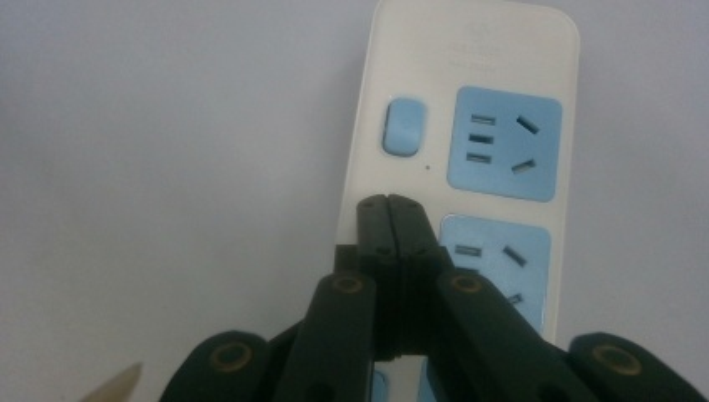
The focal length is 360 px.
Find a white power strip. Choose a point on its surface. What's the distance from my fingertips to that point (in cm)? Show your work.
Where the fingertips would meet: pixel (382, 222), depth ~ 11.2 cm
White power strip: pixel (462, 139), depth ~ 11.7 cm
Forward = object depth - fingertip depth = 11.7 - 11.2 = 0.5 cm
Right of the fingertips ~ 2.6 cm
Down from the fingertips ~ -2.6 cm
Total distance = sqrt(forward**2 + right**2 + down**2) = sqrt(0.5**2 + 2.6**2 + (-2.6)**2) = 3.7 cm
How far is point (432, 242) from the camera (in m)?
0.079
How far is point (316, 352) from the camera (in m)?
0.054
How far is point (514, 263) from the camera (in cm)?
11.2
